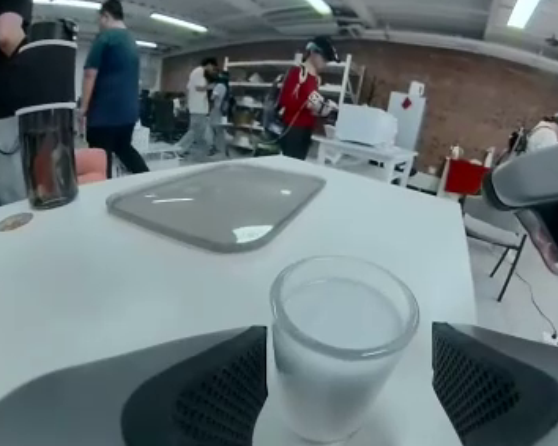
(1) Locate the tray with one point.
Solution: 219,202
